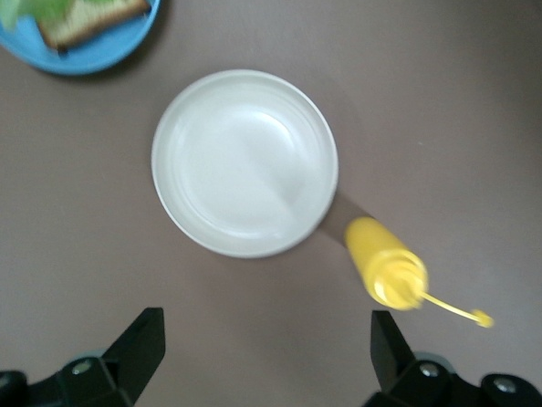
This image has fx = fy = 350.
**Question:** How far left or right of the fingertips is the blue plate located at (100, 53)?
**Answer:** Just about 196 mm left.

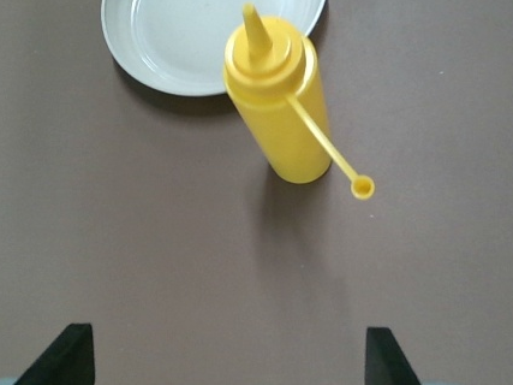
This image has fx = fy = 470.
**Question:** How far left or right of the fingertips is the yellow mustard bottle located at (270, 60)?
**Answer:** Just about 14 mm right.

